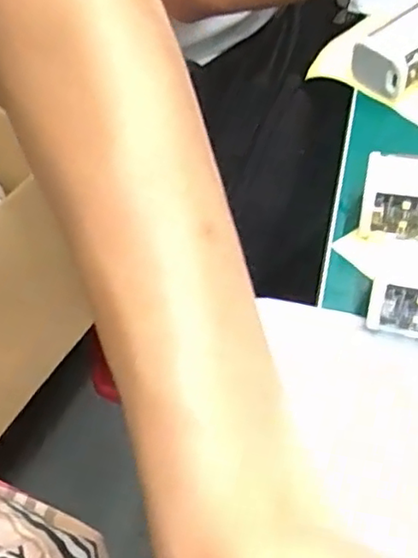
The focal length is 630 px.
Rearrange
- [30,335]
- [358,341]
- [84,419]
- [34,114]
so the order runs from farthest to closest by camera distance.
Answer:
[84,419], [30,335], [358,341], [34,114]

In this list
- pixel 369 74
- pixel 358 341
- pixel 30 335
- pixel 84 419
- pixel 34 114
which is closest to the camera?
pixel 34 114

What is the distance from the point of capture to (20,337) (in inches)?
27.20

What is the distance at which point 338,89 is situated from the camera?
65.8 centimetres

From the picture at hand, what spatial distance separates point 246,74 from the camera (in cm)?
65.2

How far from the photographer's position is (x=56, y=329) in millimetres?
701

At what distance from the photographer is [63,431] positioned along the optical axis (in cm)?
106.9

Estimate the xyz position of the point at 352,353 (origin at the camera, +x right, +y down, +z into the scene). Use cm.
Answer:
(6.3, 3.3, 27.4)

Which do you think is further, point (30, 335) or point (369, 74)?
point (30, 335)

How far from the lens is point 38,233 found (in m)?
0.70

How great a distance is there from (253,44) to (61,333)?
364 millimetres

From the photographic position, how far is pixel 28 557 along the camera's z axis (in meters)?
0.32

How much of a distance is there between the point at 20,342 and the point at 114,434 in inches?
16.75

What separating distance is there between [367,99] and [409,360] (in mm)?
185

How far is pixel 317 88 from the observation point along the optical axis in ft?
2.22

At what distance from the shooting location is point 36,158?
7.72 inches

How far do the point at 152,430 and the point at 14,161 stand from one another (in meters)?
0.85

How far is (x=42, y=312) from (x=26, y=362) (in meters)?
0.06

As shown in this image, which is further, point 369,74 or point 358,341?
point 369,74

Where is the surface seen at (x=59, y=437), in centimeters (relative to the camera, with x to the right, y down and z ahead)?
(-25.5, 27.0, 106.8)

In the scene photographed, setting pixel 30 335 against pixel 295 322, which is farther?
pixel 30 335

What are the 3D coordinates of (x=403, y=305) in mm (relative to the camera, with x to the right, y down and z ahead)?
(79, 11, 255)
